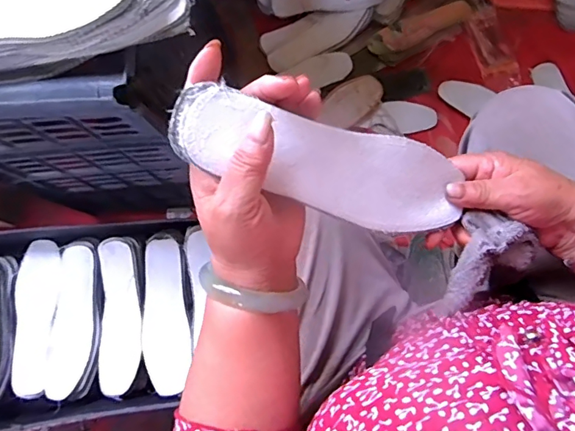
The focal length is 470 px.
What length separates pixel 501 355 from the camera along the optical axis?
0.897ft

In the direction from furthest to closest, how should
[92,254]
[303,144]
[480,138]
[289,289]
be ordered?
[92,254] → [480,138] → [289,289] → [303,144]

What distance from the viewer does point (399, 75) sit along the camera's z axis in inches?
35.66

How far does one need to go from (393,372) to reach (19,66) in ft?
1.42

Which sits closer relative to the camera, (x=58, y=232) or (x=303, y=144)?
(x=303, y=144)

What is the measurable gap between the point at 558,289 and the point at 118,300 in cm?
60.9

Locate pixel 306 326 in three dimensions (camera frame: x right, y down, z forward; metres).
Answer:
(0.019, 0.101, 0.439)

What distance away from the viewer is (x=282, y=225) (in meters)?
0.31

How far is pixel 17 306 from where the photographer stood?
0.80 m

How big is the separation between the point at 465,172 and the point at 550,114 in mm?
152

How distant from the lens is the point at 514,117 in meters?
0.45

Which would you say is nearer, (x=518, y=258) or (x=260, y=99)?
(x=260, y=99)

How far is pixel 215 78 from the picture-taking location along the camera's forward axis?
298 millimetres

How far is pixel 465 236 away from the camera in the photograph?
368mm

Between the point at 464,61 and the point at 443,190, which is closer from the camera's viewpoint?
the point at 443,190

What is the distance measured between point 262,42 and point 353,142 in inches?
28.31

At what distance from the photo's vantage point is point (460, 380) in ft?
0.91

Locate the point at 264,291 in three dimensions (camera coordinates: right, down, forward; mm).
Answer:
(-14, 49, 317)

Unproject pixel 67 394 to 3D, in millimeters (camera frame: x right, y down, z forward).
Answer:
(-316, 259, 744)

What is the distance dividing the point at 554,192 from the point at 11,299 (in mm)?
798

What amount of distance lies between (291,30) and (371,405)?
828 millimetres

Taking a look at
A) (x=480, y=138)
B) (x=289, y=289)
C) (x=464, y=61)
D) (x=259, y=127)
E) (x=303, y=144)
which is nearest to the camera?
(x=259, y=127)

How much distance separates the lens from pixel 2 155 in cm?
63.0
